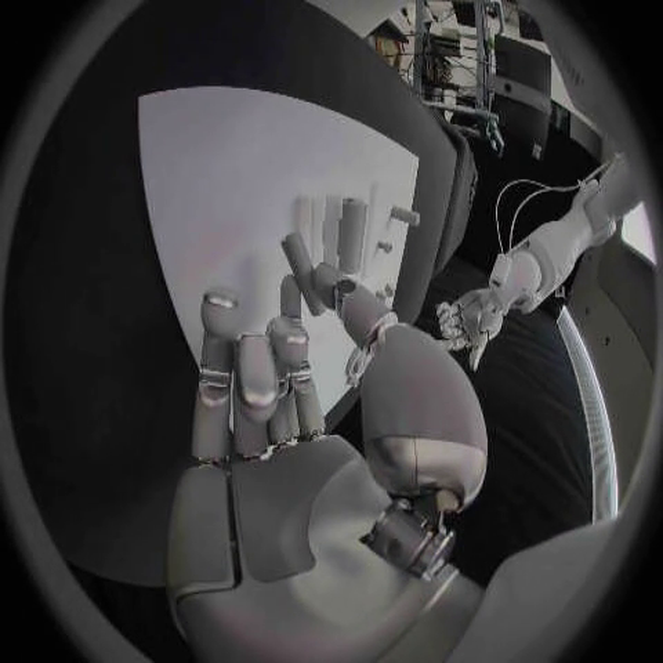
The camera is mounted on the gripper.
1. what is distance of pixel <377, 217> to the camera
23.5 cm
2. So how far is pixel <174, 252> from pixel <488, 404>?
135.5 cm
3. Checking: how far is pixel <293, 243> from pixel <428, 145>?
40.7 cm
4. Give me the range from the camera to pixel <174, 252>.
9.2 cm
5. Please identify which of pixel <293, 243> and pixel <488, 404> is nearest the camera.
pixel <293, 243>
6. Roughly how far is pixel <321, 352> from pixel <377, 217> in the actual scene?
17.6 cm
7. whats closer to the camera pixel <321, 352> or pixel <176, 224>
pixel <176, 224>
8. How far is pixel <428, 145> from me, looking through this camera?
29.3 cm
